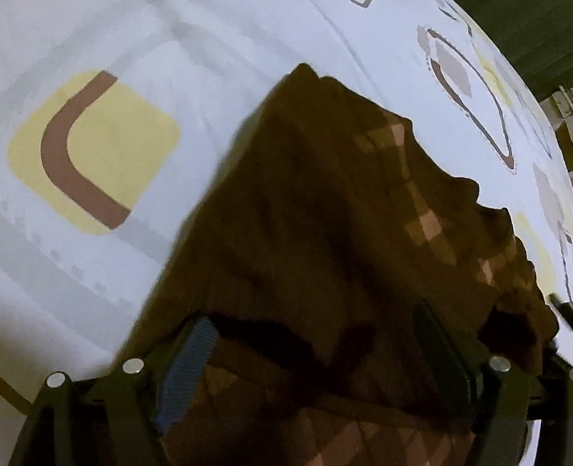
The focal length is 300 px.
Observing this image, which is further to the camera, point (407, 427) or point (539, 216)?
point (539, 216)

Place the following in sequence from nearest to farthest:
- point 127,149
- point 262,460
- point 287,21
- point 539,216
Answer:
point 262,460 → point 127,149 → point 287,21 → point 539,216

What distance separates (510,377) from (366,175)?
15.5cm

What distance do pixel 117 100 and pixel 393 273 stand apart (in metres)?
0.185

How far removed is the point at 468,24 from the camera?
2.443 ft

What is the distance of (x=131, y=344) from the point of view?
109 mm

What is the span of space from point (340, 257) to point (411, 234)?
0.226ft

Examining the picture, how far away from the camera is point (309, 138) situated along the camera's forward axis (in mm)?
172

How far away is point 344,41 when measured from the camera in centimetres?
26.2

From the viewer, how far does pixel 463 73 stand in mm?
432

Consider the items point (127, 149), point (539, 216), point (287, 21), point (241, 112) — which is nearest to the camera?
point (127, 149)

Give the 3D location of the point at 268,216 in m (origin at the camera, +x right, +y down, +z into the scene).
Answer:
(-0.009, -0.008, 0.150)

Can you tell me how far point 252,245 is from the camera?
141 millimetres

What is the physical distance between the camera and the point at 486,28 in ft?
4.782

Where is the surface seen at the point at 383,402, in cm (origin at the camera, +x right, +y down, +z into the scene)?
(5.1, 9.5, 14.5)

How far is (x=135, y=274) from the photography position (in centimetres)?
12.1

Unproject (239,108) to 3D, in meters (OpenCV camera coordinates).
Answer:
(-0.030, -0.076, 0.175)

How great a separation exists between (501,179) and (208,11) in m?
0.414

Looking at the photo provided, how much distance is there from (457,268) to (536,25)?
2.515 metres

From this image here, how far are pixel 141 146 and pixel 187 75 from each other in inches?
2.42

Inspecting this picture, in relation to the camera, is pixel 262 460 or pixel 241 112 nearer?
pixel 262 460

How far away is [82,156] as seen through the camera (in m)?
0.122

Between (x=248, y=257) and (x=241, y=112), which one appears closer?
(x=248, y=257)
